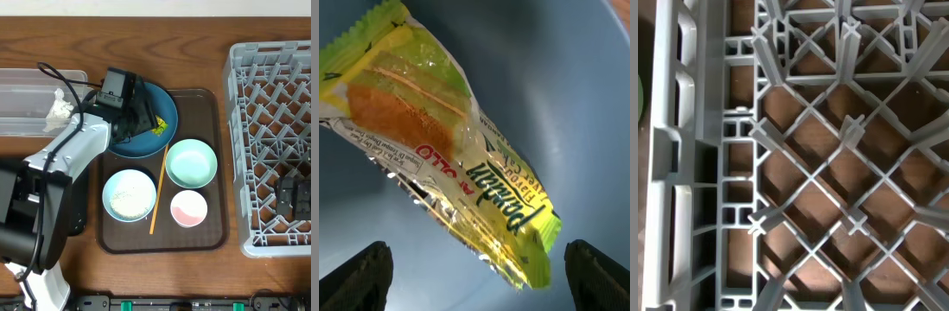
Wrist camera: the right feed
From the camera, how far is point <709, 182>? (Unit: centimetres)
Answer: 26.4 cm
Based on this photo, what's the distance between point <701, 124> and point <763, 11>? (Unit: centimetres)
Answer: 11.8 cm
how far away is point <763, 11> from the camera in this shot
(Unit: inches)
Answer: 11.1 in
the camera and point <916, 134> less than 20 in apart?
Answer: Yes
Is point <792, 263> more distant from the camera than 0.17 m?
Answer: Yes
